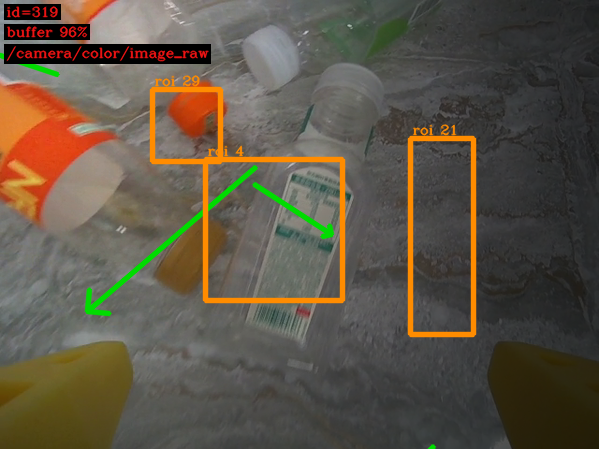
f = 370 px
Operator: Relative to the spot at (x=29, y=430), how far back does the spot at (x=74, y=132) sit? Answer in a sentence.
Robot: The depth of the spot at (x=74, y=132) exceeds that of the spot at (x=29, y=430) by 10.5 cm.
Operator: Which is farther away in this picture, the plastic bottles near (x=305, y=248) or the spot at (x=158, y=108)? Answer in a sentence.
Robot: Seen from the camera, of the plastic bottles near (x=305, y=248) and the spot at (x=158, y=108) the further one is the spot at (x=158, y=108).
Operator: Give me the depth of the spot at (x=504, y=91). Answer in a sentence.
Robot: From the viewpoint of this photo, the spot at (x=504, y=91) is 26.3 cm away.
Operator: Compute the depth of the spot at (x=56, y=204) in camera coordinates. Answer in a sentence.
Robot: By my estimate, the spot at (x=56, y=204) is 16.5 cm from the camera.
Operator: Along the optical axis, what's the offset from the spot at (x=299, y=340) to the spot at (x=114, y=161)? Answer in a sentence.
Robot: The difference in camera distance, the spot at (x=114, y=161) minus the spot at (x=299, y=340), is 2.7 cm.
